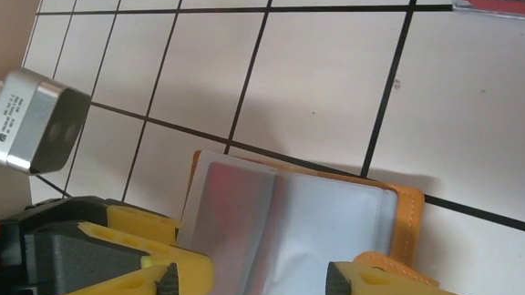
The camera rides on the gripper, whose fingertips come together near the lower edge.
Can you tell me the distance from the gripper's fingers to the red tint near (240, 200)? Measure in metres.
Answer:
0.112 m
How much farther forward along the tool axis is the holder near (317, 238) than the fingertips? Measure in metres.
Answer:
0.087 m
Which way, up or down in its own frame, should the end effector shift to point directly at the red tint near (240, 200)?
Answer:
down
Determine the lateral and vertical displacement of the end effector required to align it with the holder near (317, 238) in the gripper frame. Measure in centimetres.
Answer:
right 3.8 cm, then down 5.8 cm
